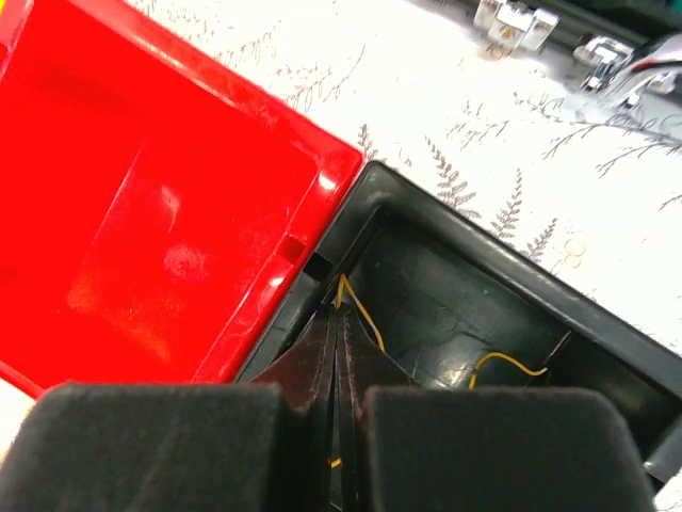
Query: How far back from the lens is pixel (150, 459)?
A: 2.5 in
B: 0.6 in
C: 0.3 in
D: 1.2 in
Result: D
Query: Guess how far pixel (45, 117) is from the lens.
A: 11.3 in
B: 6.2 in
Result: B
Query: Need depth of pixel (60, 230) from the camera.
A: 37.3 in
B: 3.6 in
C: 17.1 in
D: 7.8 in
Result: D
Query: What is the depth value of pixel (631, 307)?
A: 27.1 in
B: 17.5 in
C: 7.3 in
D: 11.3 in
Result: C
